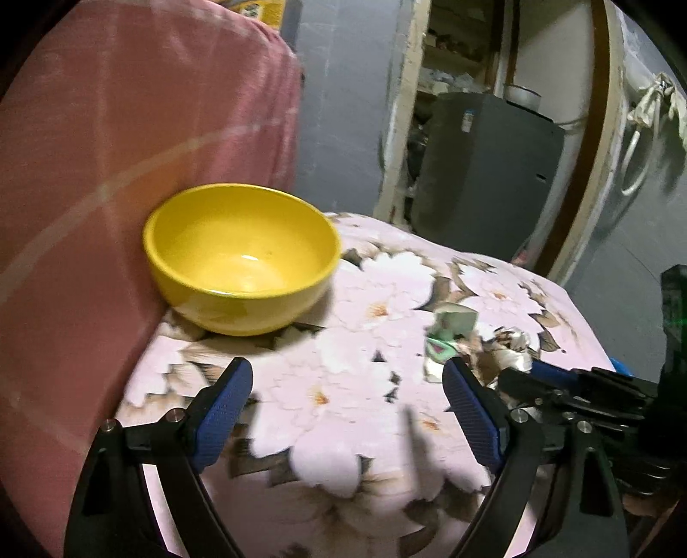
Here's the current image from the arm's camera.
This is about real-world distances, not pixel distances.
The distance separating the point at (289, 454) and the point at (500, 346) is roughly 15.2 cm.
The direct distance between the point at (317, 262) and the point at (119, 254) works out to 14.8 cm.
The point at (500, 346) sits 16.0 cm from the camera.
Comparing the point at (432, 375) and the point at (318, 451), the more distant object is the point at (432, 375).
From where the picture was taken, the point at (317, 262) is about 21.0 cm away.
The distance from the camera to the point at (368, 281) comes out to 22.9 cm.
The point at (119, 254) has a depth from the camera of 11.0 cm.
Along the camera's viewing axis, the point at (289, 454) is 11.5 cm out.
